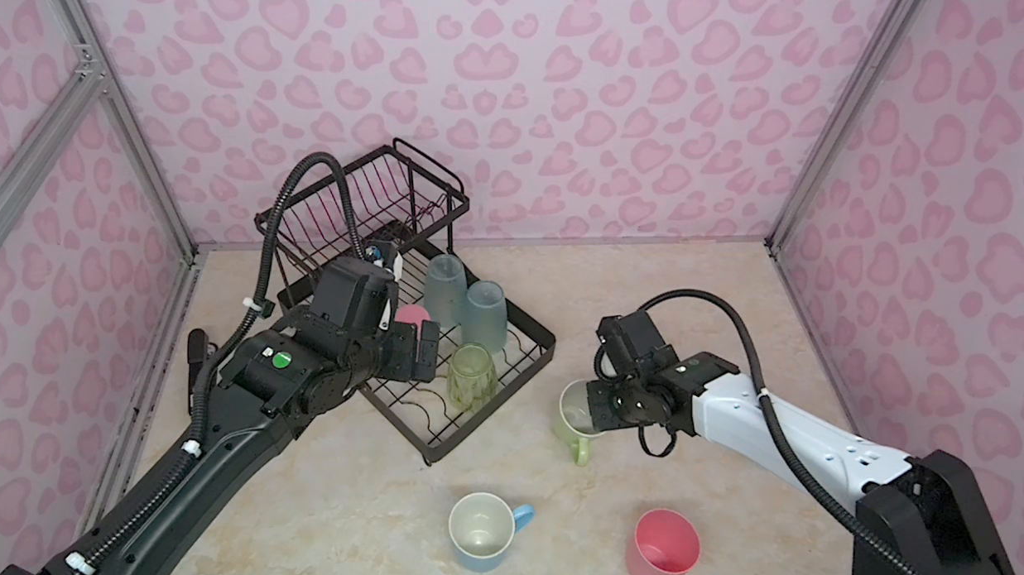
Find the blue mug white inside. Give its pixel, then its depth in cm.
(482, 527), 86.0 cm
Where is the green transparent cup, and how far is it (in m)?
(473, 376), 0.917 m
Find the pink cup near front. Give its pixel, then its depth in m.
(664, 547), 0.848 m
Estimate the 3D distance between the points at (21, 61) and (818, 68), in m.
1.164
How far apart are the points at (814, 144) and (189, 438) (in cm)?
111.5
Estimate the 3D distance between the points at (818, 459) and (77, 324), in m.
0.968
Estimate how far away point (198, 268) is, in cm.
122.2
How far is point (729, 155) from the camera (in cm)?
111.4
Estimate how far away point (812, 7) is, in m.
0.914
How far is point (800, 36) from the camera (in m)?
0.947
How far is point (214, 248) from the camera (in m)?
1.253
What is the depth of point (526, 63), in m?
0.988
